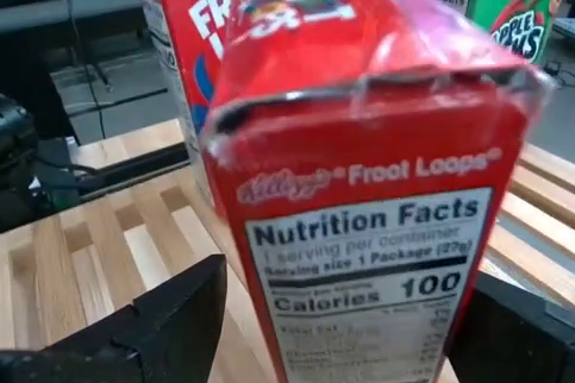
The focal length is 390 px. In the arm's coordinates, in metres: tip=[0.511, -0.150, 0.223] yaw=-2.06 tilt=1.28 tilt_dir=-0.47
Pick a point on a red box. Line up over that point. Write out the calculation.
Red box: at (363, 214)
Spot straight below the gripper: (329, 267)
Gap right in the image ≈ 0.002 m
Gap up in the image ≈ -0.033 m, after correcting for the viewing angle (in raw pixels, the point is above the landing spot)
Image right, in the arm's axes = (cos(yaw), sin(yaw)) = (cos(-2.06), sin(-2.06)) = (-0.470, -0.883)
Image up, in the arm's axes = (-sin(yaw), cos(yaw)) = (0.883, -0.470)
Move = gap right · image right + gap up · image up = 0.002 · (-0.470, -0.883) + (-0.033) · (0.883, -0.470) = (-0.030, 0.014) m
Goal = tip + move = (0.511, -0.150) + (-0.030, 0.014) = (0.481, -0.136) m
Distance to move = √((-0.030)² + 0.014²) = 0.033 m
Lined up before moving (within 0.02 m)? 0.033 ≥ 0.02, so no
